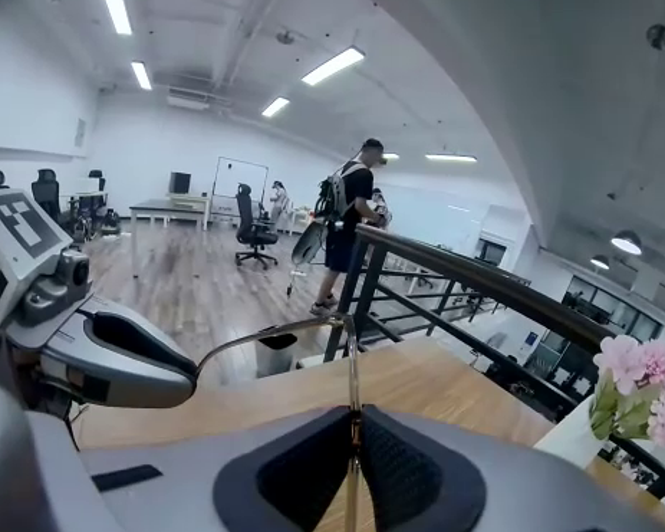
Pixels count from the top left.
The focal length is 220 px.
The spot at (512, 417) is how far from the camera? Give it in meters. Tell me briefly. The camera sees the spot at (512, 417) at a depth of 0.31m.
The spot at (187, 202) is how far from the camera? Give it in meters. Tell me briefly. The camera sees the spot at (187, 202) at a depth of 4.30m.
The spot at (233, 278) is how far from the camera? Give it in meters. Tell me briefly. The camera sees the spot at (233, 278) at a depth of 2.60m.
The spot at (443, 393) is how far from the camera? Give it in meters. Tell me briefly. The camera sees the spot at (443, 393) at a depth of 0.38m.
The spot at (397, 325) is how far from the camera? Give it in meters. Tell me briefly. The camera sees the spot at (397, 325) at a depth of 1.90m.
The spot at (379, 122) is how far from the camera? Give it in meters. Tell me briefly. The camera sees the spot at (379, 122) at a depth of 4.52m.
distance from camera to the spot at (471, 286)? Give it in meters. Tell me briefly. Along the camera's viewing axis, the spot at (471, 286) is 0.61m out.
